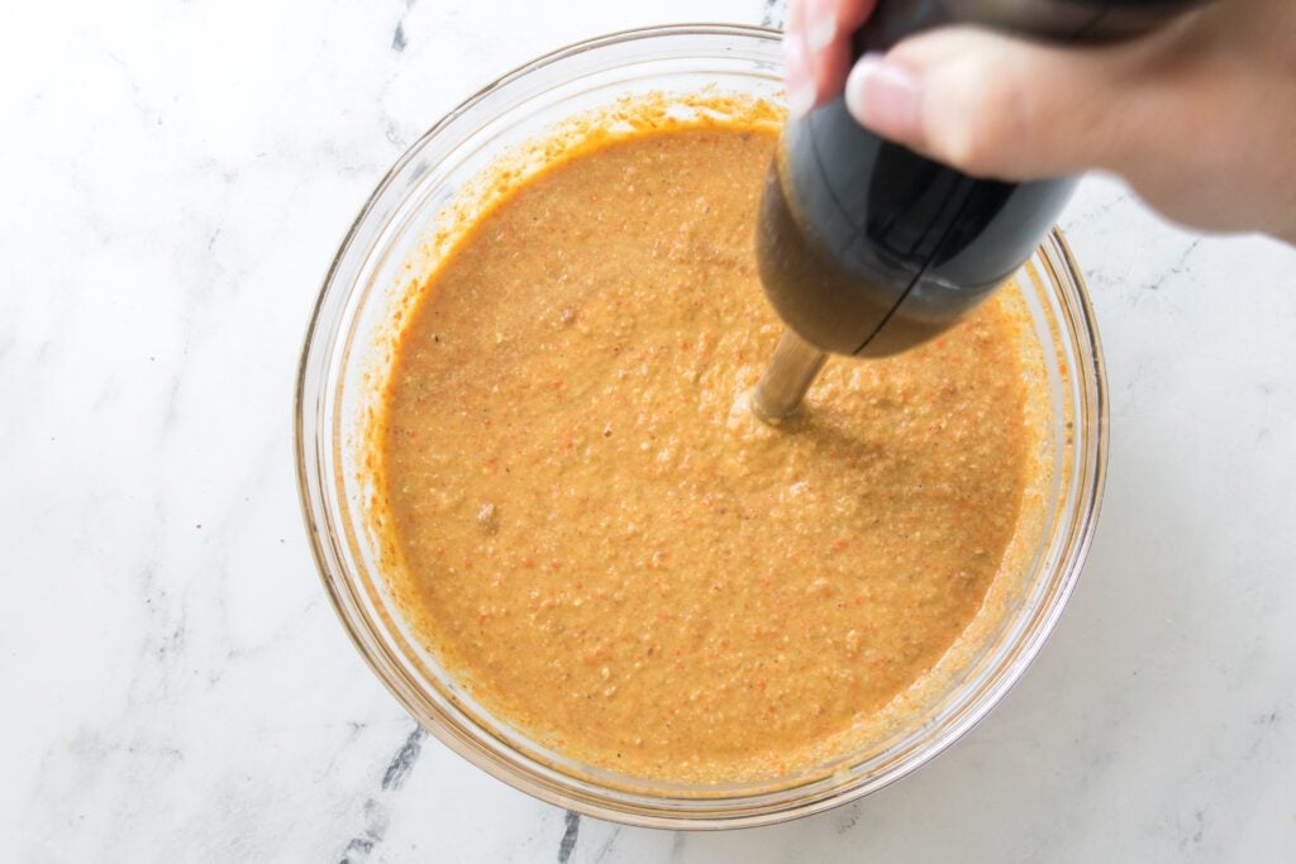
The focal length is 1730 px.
Measured point to point, the spot at pixel (834, 653) and the bowl rim @ (786, 812) are 5.1 cm apart.
The camera sees the spot at pixel (168, 98) at a depth of 57.0 cm.
The distance separating the glass bowl @ (367, 362) and the spot at pixel (519, 252) is roughly 6.0 cm.
From the lens, the glass bowl @ (367, 362) is about 55.2 cm away.
The segment joining the spot at pixel (168, 98) and the spot at pixel (825, 536) has a length of 25.9 cm.
